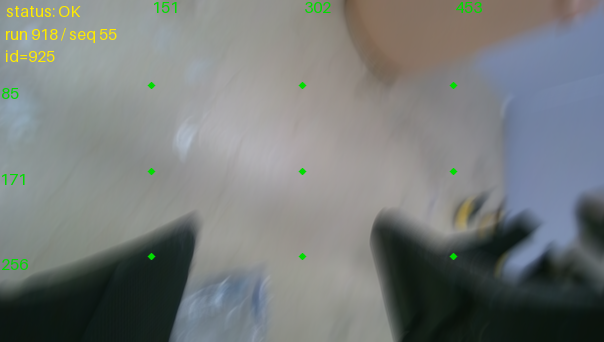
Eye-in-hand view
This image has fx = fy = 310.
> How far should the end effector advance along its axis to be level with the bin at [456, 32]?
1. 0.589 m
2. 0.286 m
2
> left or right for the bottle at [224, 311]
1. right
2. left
2
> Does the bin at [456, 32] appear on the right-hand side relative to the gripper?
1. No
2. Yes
2
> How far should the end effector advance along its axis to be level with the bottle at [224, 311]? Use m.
0.009 m.
